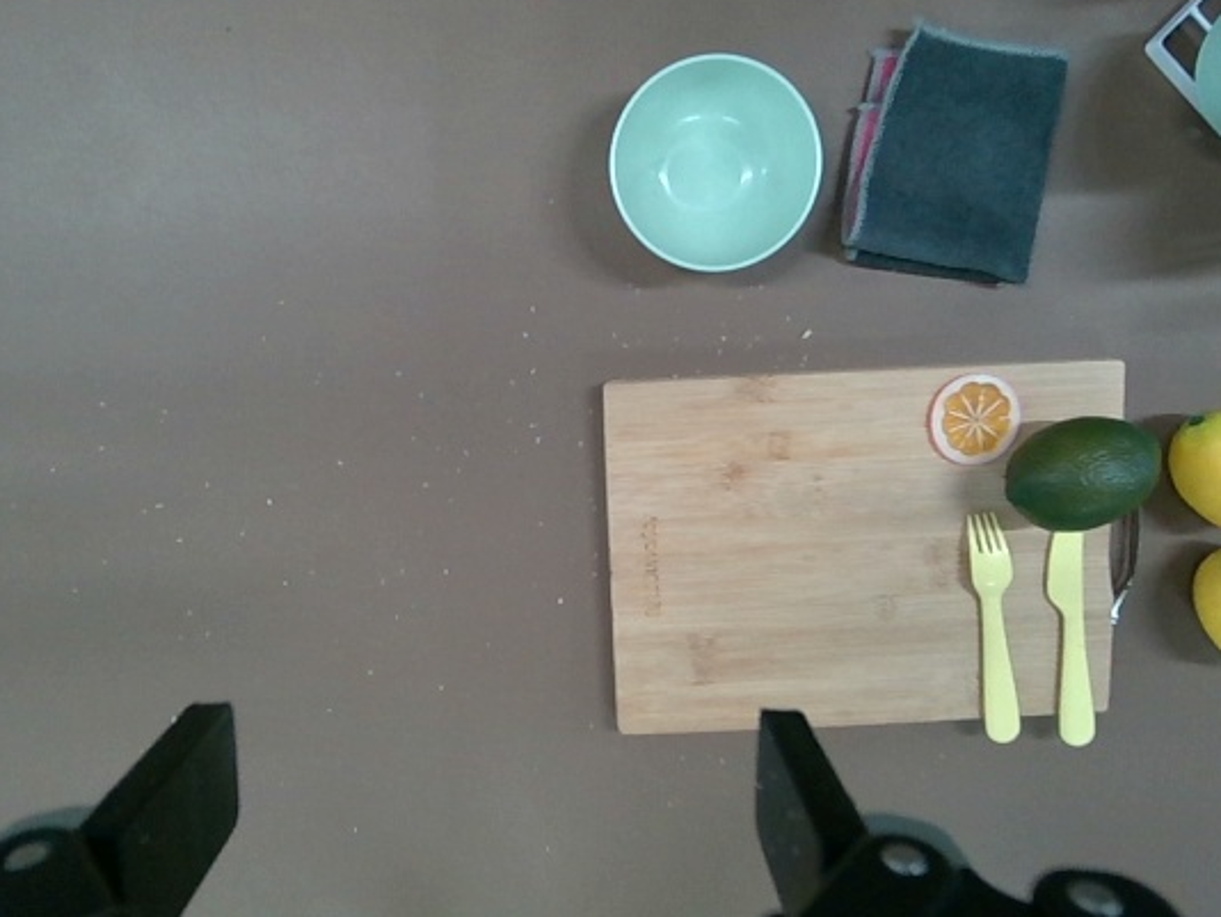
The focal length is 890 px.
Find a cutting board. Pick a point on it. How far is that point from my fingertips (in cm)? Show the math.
Where the fingertips would meet: pixel (505, 730), depth ≈ 16.4 cm
Cutting board: pixel (789, 565), depth ≈ 57.2 cm
Ahead = object depth − fingertip depth = 57.2 − 16.4 = 40.8 cm
Right of the fingertips ≈ 15.7 cm
Down from the fingertips ≈ 4.2 cm
Total distance = √(ahead² + right² + down²) = √(40.8² + 15.7² + 4.2²) = 43.9 cm
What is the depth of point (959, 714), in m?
0.58
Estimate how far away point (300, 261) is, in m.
0.56
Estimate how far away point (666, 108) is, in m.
0.52
